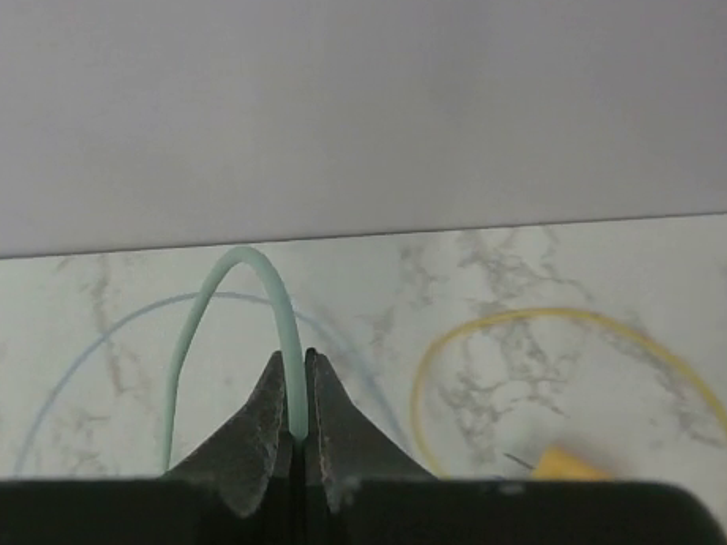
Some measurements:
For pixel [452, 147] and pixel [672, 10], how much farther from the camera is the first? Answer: It's 8.4 cm deeper.
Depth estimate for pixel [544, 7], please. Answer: Depth: 21.4 cm.
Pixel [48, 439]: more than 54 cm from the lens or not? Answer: no
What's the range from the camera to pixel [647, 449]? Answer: About 32.7 cm from the camera.
